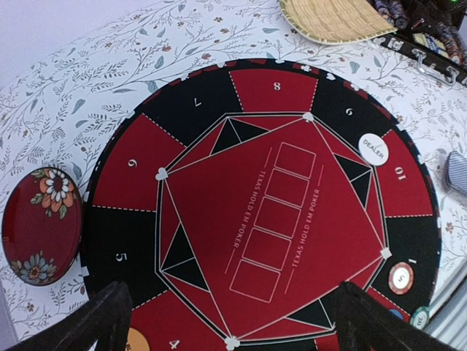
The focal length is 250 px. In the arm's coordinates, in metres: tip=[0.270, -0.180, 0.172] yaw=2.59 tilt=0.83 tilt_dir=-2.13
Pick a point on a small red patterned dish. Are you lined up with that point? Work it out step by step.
Small red patterned dish: at (42, 216)
Where the gripper would land if lowered vertically: (231, 279)
Gap right in the picture ≈ -0.253 m
Gap up in the picture ≈ 0.059 m
Picture right, in the arm's axes = (cos(yaw), sin(yaw)) = (cos(2.59), sin(2.59)) = (-0.852, 0.524)
Picture up, in the arm's axes = (-sin(yaw), cos(yaw)) = (-0.524, -0.852)
Move = gap right * picture right + gap up * picture up = -0.253 * (-0.852, 0.524) + 0.059 * (-0.524, -0.852) = (0.185, -0.183) m
New position = tip + move = (0.270, -0.180) + (0.185, -0.183) = (0.455, -0.363) m
Length of the move = sqrt(0.185^2 + (-0.183)^2) = 0.260 m
Lined up (within 0.02 m)? 0.260 >= 0.02, so no
